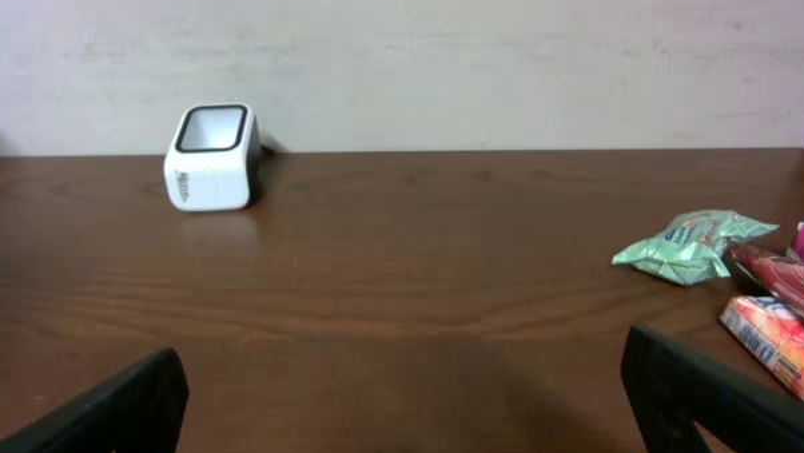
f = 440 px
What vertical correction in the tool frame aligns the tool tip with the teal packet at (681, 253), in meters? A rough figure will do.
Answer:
0.10 down
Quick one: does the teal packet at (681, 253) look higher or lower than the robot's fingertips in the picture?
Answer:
Higher
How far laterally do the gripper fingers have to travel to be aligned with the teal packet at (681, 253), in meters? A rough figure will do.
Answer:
0.23 right
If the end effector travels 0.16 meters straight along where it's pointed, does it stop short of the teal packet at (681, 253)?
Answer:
Yep
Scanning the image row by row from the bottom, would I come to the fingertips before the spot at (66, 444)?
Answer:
Nope
